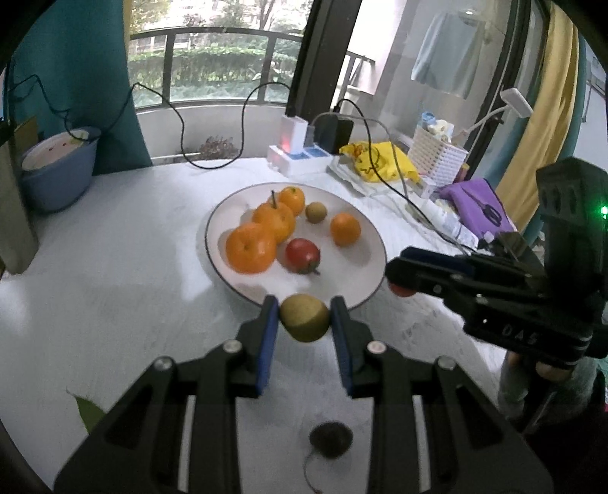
Working up from the photo's lower edge, would the small green-brown fruit at (316, 212) be met sooner than the green-yellow fruit at (304, 318)? -> no
If this photo were flipped upside down, would the green-yellow fruit at (304, 318) appear above the small green-brown fruit at (316, 212)? -> yes
